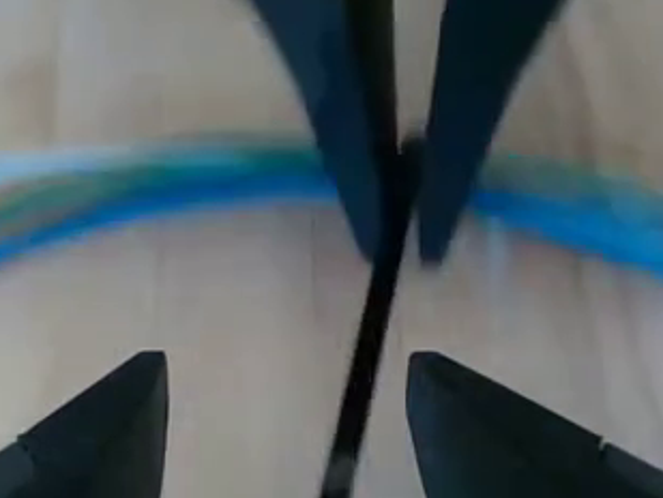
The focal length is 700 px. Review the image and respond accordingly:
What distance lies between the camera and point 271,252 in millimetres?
151

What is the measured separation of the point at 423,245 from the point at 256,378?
43mm

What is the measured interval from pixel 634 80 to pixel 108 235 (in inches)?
4.74

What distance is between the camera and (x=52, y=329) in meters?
0.15

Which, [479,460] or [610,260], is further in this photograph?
[610,260]

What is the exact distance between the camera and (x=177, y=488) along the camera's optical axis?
133 mm

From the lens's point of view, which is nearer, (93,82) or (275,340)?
(275,340)

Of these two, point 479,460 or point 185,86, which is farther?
point 185,86

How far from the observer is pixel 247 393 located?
0.459ft

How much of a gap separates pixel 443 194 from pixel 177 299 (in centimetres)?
6.1

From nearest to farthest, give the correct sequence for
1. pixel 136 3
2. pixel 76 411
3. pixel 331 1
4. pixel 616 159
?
pixel 76 411 → pixel 331 1 → pixel 616 159 → pixel 136 3

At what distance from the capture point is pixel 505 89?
0.360 ft

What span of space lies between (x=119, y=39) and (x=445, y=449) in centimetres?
13.1

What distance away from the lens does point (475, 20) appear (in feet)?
0.34

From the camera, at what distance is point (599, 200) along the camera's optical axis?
5.98 inches

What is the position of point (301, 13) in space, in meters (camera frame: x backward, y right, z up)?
(-0.107, -0.005, 0.036)

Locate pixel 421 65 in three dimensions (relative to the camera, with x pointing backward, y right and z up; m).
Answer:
(-0.166, 0.020, 0.042)

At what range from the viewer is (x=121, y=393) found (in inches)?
3.20

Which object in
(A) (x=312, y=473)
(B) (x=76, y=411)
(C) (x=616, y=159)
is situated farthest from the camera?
(C) (x=616, y=159)

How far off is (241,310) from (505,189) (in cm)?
6.1

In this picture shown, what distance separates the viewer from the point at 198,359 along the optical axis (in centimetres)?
14.3

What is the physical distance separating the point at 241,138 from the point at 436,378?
8.4 centimetres

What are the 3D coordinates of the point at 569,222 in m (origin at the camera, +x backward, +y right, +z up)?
(-0.150, 0.048, 0.005)
